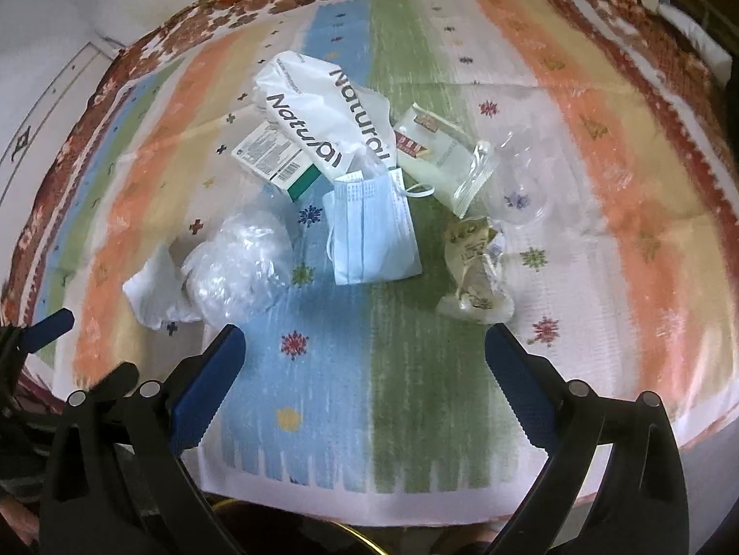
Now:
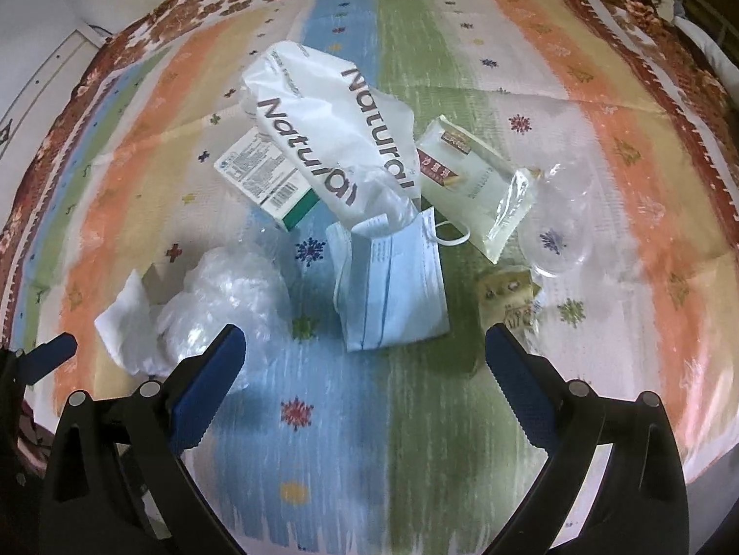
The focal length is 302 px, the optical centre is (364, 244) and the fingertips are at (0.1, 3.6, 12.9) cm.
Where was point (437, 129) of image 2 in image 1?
[412, 114]
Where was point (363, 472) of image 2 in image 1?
[349, 398]
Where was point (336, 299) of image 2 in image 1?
[329, 249]
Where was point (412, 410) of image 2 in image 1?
[391, 339]
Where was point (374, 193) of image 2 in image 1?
[355, 160]
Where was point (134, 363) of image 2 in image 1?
[157, 316]
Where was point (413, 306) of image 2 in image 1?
[388, 247]
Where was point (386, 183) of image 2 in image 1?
[365, 154]
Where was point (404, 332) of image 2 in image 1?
[382, 268]
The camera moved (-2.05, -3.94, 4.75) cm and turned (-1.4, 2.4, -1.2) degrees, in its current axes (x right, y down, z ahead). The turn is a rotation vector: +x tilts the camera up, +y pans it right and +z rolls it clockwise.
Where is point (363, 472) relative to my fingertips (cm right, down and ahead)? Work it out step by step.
Match in image 1: (349, 398)
Lens distortion: too large to triangulate
Depth ≈ 14.9 cm
Right of the camera ≈ -0.1 cm
Down from the camera ≈ 14.3 cm
Offset = (right, down, depth) - fingertips = (-0.1, 14.3, 14.9) - (0.1, 3.6, 12.9) = (-0.2, 10.7, 2.0) cm
Between the fingers? no
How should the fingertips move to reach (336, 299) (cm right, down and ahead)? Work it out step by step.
Match in image 1: (329, 249)
Lens distortion: small
With the camera's turn undone = (329, 249) rotated by (1.4, -2.4, 1.2) degrees = (316, 241)
Parallax in y = 241 - 299 = -58 px
Pixels from centre = 241 - 244 = -3 px
Depth = (focal length * move down - pixels from centre * move ahead) / parallax = (302 * (-3.94) - (-3) * 4.75) / (-58) = (-1189.88 - (-14.25)) / (-58) = -1175.63 / (-58) = 20.3 cm
Right of the camera = (x - centre x) * depth / focal length = (336 - 364) * 20.3 / 302 = -1.9 cm
Down from the camera = (y - centre y) * depth / focal length = (299 - 244) * 20.3 / 302 = 3.7 cm
Offset = (right, down, depth) - fingertips = (-1.9, 3.7, 20.3) - (0.1, 3.6, 12.9) = (-2.0, 0.1, 7.4) cm
Between the fingers? no
